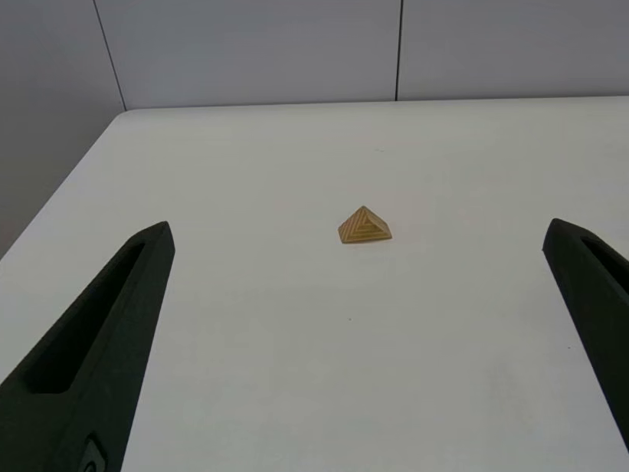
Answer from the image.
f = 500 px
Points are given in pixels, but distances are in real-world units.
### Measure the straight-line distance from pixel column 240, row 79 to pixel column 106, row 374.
678 mm

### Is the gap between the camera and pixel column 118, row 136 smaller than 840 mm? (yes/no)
yes

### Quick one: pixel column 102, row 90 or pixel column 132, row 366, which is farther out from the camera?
pixel column 102, row 90

